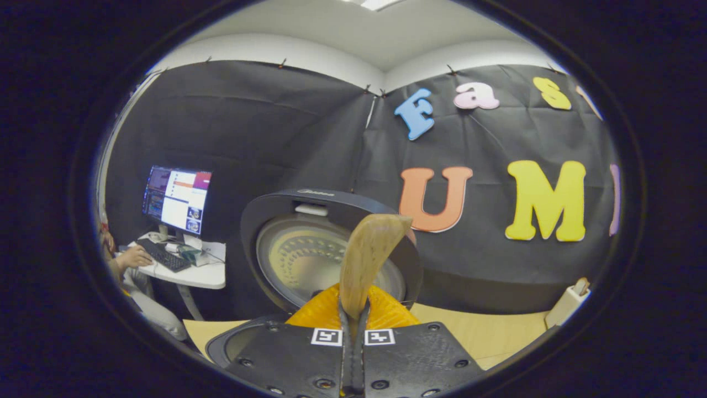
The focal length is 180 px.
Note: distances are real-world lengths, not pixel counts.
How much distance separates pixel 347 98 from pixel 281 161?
2.393ft

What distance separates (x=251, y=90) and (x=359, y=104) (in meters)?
0.840

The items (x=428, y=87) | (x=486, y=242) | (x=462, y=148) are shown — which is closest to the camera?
(x=486, y=242)

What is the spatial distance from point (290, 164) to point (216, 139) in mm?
632

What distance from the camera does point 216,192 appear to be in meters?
0.925

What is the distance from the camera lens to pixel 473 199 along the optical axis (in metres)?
0.570

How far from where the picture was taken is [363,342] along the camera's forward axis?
0.201 ft

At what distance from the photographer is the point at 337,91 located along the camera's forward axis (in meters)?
1.047

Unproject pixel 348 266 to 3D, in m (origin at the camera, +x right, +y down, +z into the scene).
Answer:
(-0.001, 0.033, 0.099)

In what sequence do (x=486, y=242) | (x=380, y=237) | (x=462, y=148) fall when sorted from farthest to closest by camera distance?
(x=462, y=148) > (x=486, y=242) > (x=380, y=237)

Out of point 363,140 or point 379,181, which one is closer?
point 379,181

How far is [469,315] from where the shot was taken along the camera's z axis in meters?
0.456

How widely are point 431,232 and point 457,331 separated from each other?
1.473 ft

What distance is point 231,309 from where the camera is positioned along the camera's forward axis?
2.864 feet

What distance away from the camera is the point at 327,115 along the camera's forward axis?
3.353 feet

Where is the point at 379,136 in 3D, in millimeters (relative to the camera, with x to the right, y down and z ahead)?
(176, -546, 1019)

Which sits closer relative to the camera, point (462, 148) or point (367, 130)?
point (462, 148)

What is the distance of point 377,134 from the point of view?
1031mm

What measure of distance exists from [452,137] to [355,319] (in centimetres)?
88.0

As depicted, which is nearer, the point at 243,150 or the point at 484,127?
the point at 484,127

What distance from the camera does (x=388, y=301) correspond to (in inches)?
4.20

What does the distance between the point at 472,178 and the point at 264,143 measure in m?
1.132

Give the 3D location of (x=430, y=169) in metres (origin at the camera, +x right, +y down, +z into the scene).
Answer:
(0.360, -0.231, 0.743)
